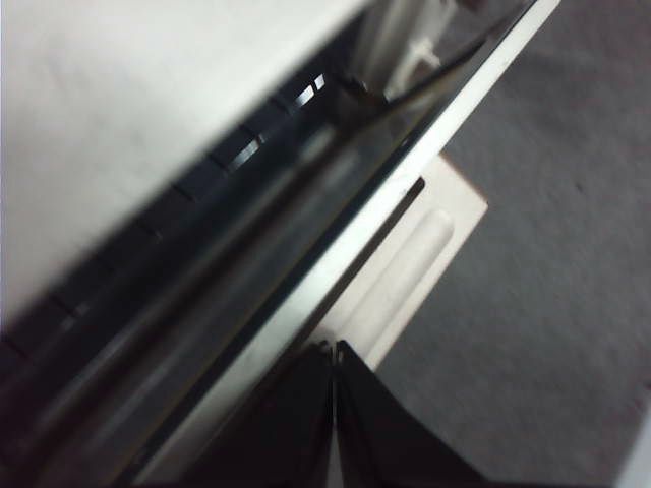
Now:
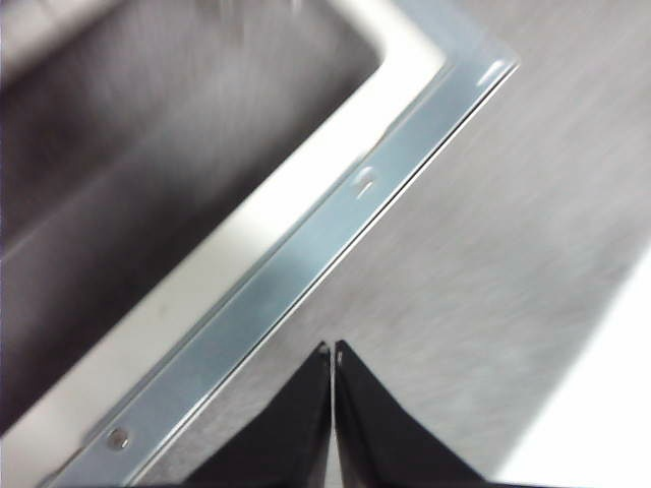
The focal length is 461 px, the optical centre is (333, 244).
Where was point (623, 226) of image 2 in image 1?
out of view
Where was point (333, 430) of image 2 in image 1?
on the gripper
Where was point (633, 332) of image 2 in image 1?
out of view
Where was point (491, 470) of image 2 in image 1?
out of view
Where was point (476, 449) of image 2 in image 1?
out of view
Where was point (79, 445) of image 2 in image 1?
out of view
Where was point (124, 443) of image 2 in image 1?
out of view
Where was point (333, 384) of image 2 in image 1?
on the gripper
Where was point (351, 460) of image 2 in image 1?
on the gripper
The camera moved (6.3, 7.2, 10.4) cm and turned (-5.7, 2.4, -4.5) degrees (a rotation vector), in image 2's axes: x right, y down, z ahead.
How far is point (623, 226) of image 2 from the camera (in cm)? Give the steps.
Same point in image 1: out of view, so can't triangulate
Estimated depth ≈ 25.5 cm
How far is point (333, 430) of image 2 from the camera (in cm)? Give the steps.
Same point in image 1: it moves with the camera, so can't triangulate
Estimated depth ≈ 11.4 cm
